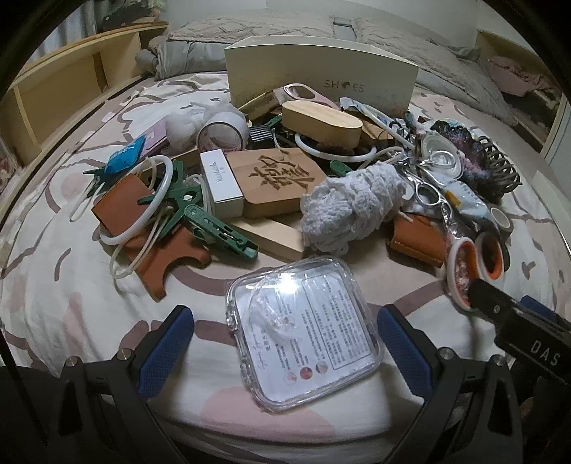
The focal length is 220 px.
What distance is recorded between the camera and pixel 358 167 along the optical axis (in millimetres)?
175

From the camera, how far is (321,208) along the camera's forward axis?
11.7 cm

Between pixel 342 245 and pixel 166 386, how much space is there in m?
0.13

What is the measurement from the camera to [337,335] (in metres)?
0.11

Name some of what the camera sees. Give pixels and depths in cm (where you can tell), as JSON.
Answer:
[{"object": "carved wooden block", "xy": [277, 182], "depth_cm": 15.5}, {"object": "cream shoe box", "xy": [320, 76], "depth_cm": 25.6}, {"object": "clear plastic case", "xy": [304, 329]}]

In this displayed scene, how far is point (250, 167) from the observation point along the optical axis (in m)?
0.16

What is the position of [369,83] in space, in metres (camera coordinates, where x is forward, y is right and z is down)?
(0.256, 0.136, -0.253)

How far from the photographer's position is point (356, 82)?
257mm

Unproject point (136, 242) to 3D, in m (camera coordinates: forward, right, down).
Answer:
(0.125, -0.100, -0.001)

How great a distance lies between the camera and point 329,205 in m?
0.12

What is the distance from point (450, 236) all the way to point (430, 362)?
0.379ft

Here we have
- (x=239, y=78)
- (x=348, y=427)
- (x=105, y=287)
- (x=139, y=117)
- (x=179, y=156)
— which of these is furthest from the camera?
(x=139, y=117)

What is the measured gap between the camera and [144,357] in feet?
0.21

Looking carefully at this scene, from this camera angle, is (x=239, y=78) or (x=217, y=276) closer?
(x=217, y=276)

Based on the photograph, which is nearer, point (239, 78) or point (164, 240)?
point (164, 240)

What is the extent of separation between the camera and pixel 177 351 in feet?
0.28

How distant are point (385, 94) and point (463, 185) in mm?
233

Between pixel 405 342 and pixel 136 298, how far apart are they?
0.15 metres
